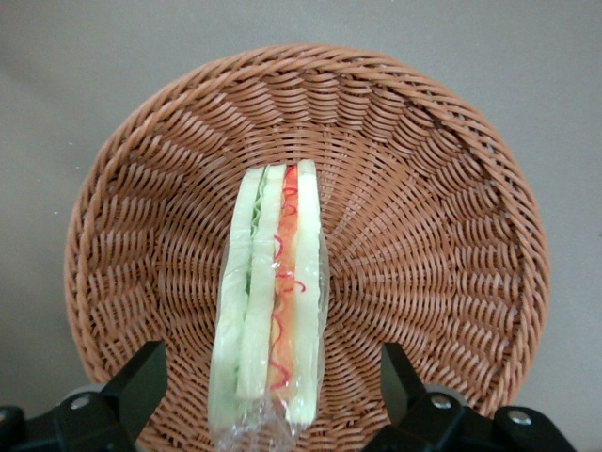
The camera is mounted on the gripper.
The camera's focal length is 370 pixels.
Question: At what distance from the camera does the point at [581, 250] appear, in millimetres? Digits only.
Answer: 271

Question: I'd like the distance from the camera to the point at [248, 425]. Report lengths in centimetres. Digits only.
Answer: 15.2

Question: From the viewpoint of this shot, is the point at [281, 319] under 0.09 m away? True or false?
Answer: false

